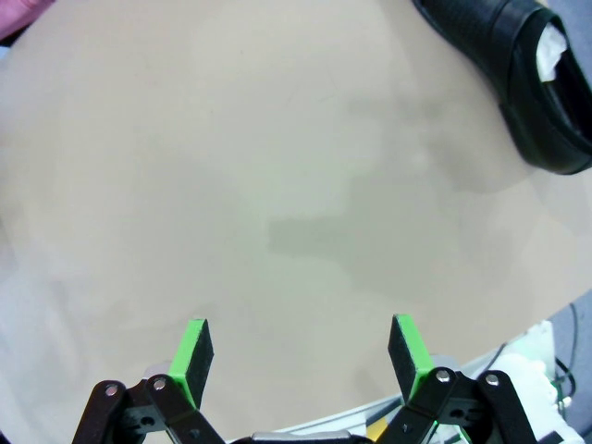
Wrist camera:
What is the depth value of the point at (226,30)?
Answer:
26.7 cm
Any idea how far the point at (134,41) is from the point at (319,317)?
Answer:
33.3 cm
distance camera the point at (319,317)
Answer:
31.4 cm
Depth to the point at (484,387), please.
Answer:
8.1 cm
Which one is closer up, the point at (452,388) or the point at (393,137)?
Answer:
the point at (452,388)
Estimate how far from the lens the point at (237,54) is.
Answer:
27.1 cm
